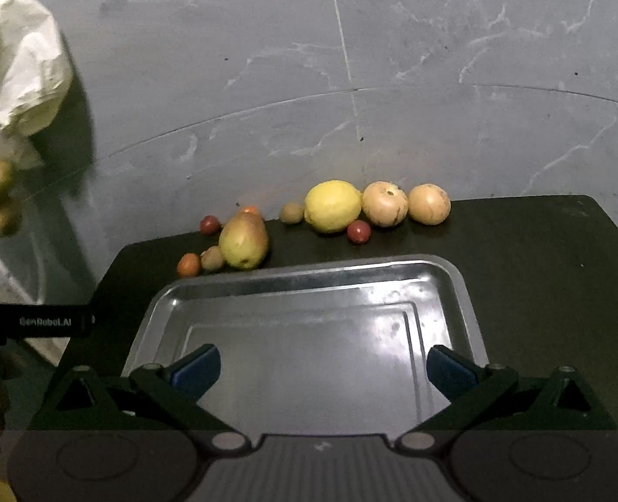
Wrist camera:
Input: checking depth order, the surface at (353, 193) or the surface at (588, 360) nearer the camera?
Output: The surface at (588, 360)
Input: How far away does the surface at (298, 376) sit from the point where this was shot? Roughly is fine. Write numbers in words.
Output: Twenty-three centimetres
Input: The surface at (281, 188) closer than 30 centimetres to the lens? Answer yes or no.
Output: No
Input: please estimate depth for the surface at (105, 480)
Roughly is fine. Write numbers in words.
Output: Four centimetres
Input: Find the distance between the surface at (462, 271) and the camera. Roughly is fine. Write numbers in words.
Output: Twenty-seven centimetres
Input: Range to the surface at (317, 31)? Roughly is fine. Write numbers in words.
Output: Twenty-five centimetres
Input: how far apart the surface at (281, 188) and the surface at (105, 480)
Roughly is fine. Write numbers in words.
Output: Thirty-five centimetres
